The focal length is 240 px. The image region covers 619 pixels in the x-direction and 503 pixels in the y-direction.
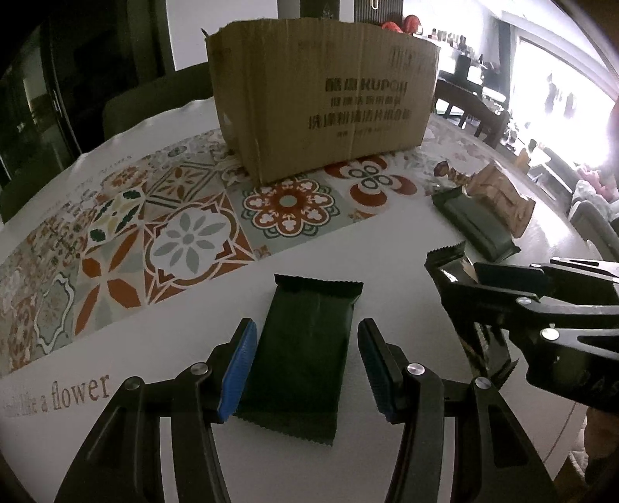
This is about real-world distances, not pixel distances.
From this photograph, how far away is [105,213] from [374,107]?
1.067ft

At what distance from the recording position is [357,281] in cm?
15.4

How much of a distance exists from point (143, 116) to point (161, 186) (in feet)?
1.506

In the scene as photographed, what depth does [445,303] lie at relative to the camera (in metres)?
0.109

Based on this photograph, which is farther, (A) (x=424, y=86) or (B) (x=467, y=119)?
(B) (x=467, y=119)

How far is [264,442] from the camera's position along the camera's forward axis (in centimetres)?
9.2

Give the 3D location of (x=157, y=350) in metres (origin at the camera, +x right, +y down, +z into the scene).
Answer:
(-0.097, 0.062, 0.120)

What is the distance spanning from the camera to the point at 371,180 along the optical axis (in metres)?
0.228

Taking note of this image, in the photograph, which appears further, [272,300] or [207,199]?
[207,199]

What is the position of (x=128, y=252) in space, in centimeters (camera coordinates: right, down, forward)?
(-16.2, -0.1, 17.0)

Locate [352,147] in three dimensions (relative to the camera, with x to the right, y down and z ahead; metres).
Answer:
(0.044, -0.109, 0.230)

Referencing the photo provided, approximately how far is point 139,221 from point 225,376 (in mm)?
202

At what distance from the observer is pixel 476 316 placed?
0.298ft

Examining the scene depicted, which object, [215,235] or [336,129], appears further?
[336,129]

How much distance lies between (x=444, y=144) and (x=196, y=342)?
1.338 ft

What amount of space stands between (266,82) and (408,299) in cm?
18.2

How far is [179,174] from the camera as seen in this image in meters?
0.245

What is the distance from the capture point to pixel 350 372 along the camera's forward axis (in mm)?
117

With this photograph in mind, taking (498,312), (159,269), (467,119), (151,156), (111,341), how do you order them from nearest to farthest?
(498,312)
(111,341)
(159,269)
(151,156)
(467,119)

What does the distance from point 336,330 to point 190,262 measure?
0.382ft

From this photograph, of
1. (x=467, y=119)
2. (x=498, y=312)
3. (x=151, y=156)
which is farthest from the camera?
(x=467, y=119)

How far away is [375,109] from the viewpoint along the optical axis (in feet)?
0.669

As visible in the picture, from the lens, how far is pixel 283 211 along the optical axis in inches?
7.74
